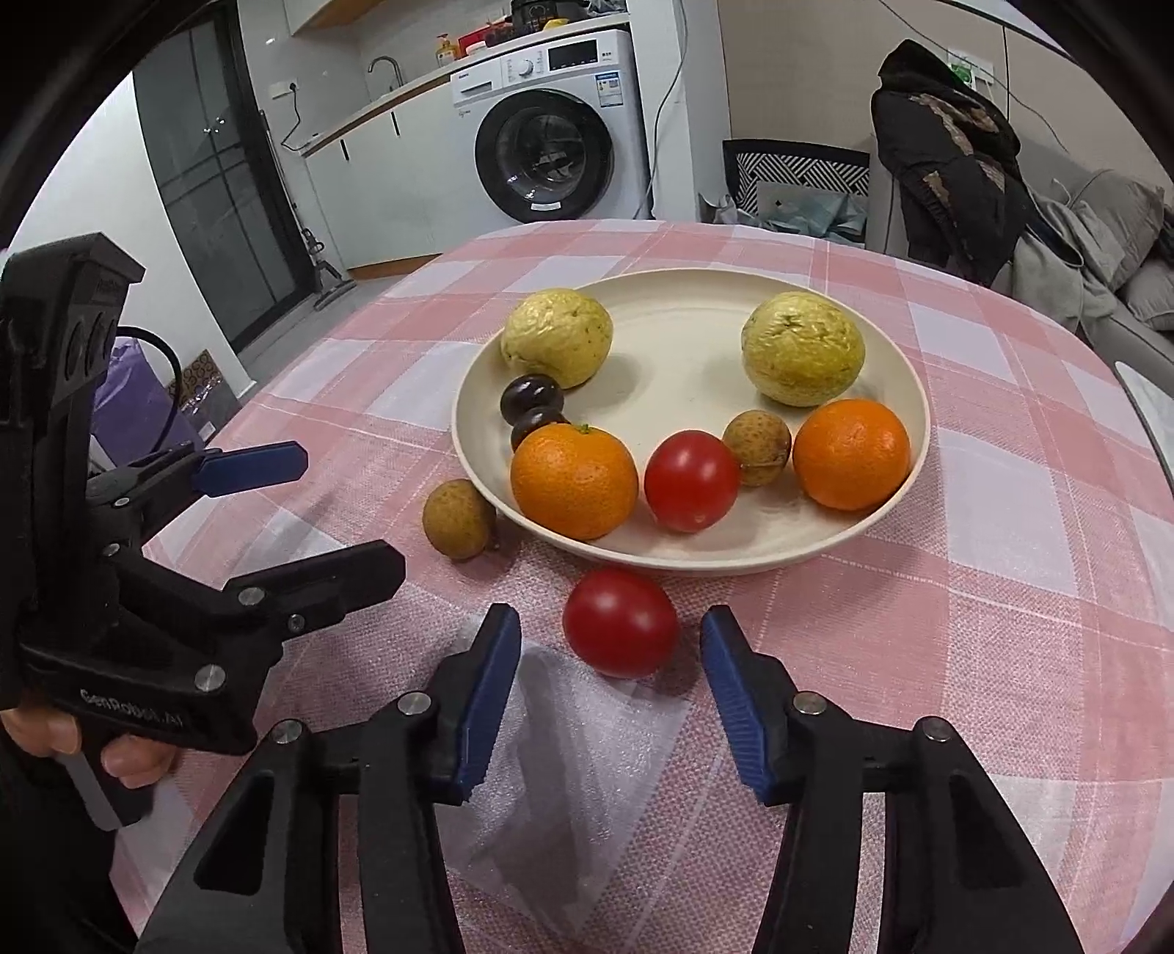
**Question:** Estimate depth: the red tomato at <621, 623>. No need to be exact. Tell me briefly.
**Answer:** Approximately 4 in.

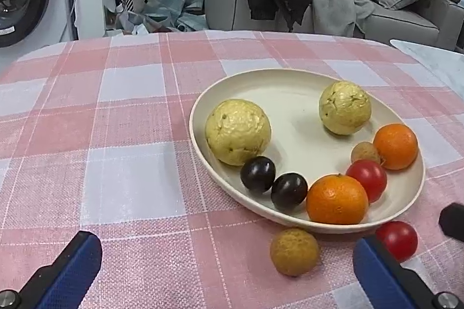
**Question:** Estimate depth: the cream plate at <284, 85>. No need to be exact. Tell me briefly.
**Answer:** Approximately 12 in.

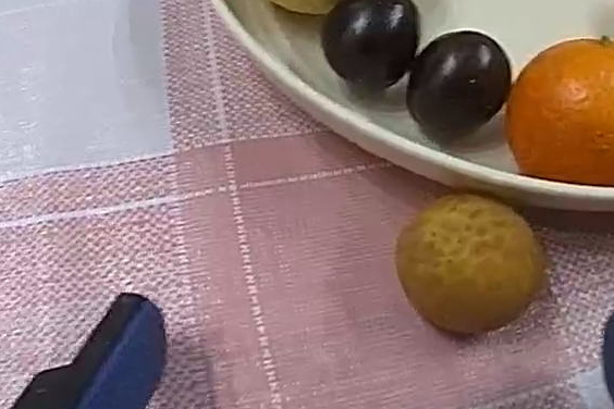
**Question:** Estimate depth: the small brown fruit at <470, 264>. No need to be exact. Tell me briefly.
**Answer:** Approximately 5 in.

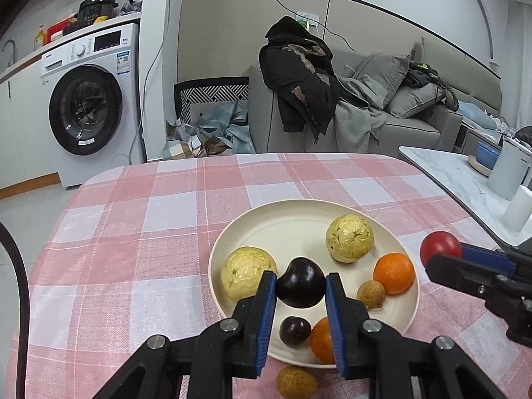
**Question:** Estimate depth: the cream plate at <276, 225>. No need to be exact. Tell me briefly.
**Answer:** Approximately 11 in.

